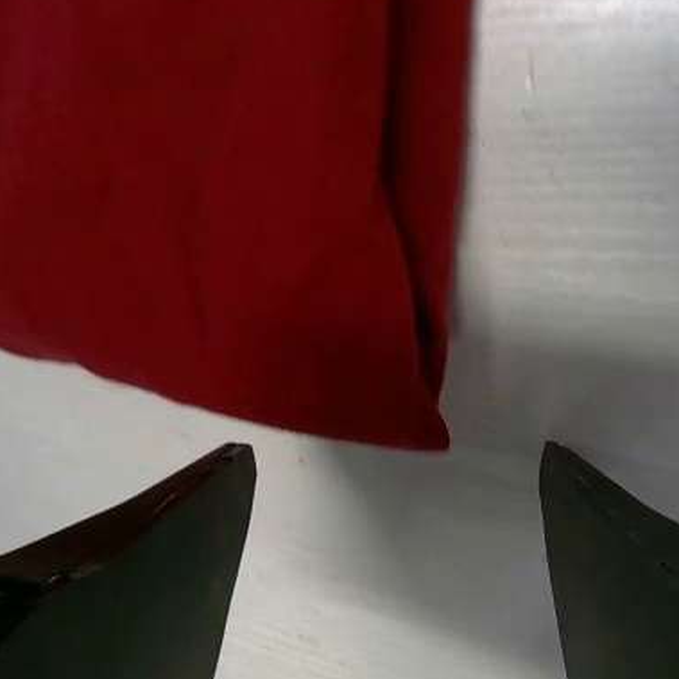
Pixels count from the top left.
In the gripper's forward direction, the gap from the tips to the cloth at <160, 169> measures 3.8 cm.
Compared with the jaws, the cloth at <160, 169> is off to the left.
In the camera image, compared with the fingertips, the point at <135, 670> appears lower.
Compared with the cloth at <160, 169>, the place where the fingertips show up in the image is lower.
